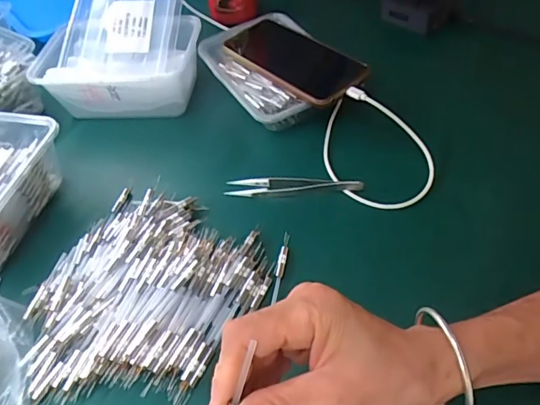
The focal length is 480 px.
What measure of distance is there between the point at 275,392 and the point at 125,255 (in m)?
0.207

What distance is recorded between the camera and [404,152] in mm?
454

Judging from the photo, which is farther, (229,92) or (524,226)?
(229,92)

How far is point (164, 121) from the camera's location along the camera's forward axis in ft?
1.791

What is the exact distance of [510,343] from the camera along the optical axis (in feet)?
0.861

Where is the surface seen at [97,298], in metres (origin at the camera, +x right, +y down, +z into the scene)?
(-0.134, 0.075, 0.379)

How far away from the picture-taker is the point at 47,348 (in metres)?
0.363

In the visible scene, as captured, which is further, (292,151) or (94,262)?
(292,151)

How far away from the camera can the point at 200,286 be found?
0.373m

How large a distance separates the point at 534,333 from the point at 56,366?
12.65 inches

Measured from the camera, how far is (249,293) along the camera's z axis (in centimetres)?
37.5

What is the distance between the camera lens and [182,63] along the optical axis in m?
0.548

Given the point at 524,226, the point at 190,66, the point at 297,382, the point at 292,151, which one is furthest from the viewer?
the point at 190,66

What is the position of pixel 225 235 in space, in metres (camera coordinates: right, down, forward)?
(-0.039, 0.030, 0.427)

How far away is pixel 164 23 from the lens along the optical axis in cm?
55.4

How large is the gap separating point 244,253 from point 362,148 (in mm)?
161

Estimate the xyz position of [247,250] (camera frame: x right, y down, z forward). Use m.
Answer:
(-0.018, 0.040, 0.400)

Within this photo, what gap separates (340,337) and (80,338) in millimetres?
226

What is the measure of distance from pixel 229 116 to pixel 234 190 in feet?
0.319

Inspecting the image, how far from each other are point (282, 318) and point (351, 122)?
28.9 centimetres

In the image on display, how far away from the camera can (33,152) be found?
1.432ft

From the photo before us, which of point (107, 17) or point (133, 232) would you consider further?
point (107, 17)

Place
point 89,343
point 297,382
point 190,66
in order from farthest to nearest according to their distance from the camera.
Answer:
point 190,66
point 89,343
point 297,382
